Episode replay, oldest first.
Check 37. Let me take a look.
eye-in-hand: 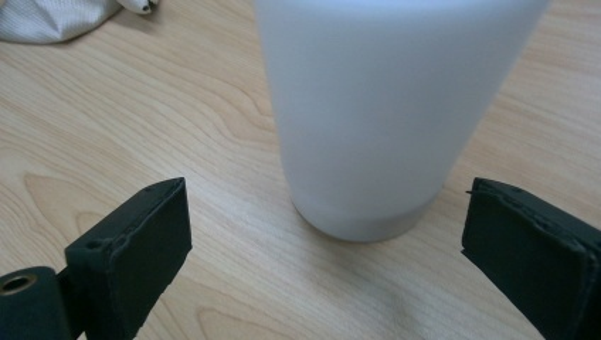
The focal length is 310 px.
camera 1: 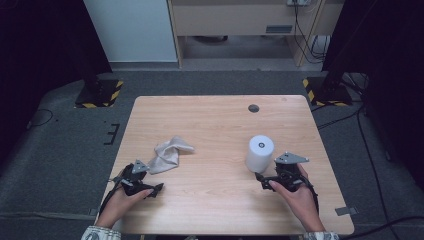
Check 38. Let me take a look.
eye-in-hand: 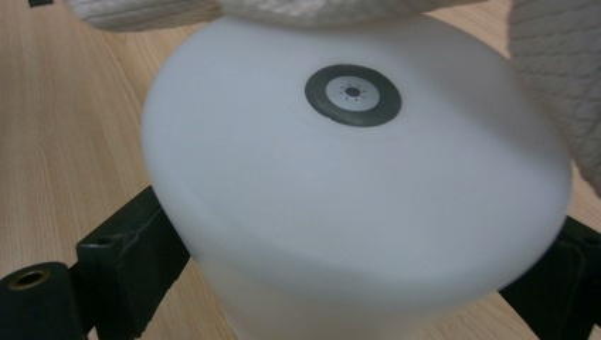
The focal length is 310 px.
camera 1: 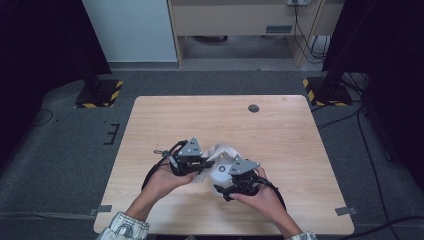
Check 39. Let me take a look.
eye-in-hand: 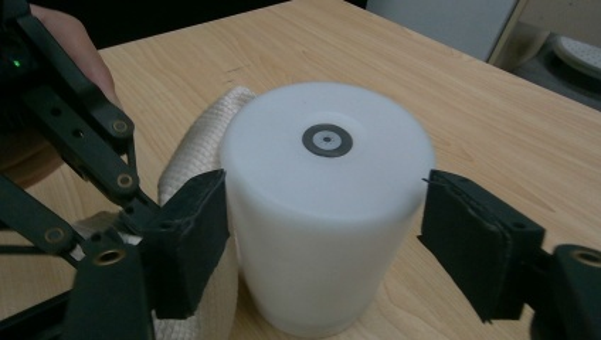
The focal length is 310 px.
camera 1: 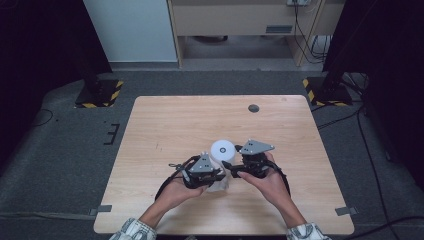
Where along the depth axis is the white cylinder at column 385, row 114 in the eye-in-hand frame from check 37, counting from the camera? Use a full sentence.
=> Looking through the camera, the white cylinder at column 385, row 114 in the eye-in-hand frame from check 37 is about 8.4 centimetres away.
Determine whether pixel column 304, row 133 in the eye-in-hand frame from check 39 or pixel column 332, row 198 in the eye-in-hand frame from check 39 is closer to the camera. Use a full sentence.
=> Weighing pixel column 304, row 133 in the eye-in-hand frame from check 39 against pixel column 332, row 198 in the eye-in-hand frame from check 39 for camera distance, the nearer is pixel column 332, row 198 in the eye-in-hand frame from check 39.
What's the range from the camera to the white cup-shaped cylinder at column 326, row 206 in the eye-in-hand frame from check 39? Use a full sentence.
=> The camera is separated from the white cup-shaped cylinder at column 326, row 206 in the eye-in-hand frame from check 39 by 9.2 centimetres.
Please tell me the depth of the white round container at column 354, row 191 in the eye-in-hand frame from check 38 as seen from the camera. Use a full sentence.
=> Relative to the camera, the white round container at column 354, row 191 in the eye-in-hand frame from check 38 sits at a depth of 5.4 centimetres.
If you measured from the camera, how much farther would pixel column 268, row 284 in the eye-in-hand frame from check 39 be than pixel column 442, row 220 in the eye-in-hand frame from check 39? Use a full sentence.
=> With pixel column 442, row 220 in the eye-in-hand frame from check 39 set to zero depth, pixel column 268, row 284 in the eye-in-hand frame from check 39 sits at 5.9 centimetres.
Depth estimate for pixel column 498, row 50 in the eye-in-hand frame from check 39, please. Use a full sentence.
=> Pixel column 498, row 50 in the eye-in-hand frame from check 39 is at a depth of 130.7 centimetres.
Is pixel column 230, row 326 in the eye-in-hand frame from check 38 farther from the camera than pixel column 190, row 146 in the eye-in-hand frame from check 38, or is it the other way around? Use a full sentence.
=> In terms of distance to the camera, between pixel column 230, row 326 in the eye-in-hand frame from check 38 and pixel column 190, row 146 in the eye-in-hand frame from check 38 the larger belongs to pixel column 230, row 326 in the eye-in-hand frame from check 38.
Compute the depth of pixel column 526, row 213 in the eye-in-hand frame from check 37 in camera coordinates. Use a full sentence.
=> Pixel column 526, row 213 in the eye-in-hand frame from check 37 sits 7.1 centimetres from the camera.
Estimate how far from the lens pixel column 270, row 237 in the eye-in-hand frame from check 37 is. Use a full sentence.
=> The distance between the lens and pixel column 270, row 237 in the eye-in-hand frame from check 37 is 16.1 centimetres.
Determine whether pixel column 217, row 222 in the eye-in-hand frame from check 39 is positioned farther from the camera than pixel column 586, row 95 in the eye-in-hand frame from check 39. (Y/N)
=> N.
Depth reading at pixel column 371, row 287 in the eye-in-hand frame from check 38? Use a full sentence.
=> By my estimate, pixel column 371, row 287 in the eye-in-hand frame from check 38 is 4.7 centimetres from the camera.
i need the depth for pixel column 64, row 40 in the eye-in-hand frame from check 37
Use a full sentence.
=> In camera coordinates, pixel column 64, row 40 in the eye-in-hand frame from check 37 has a depth of 28.3 centimetres.
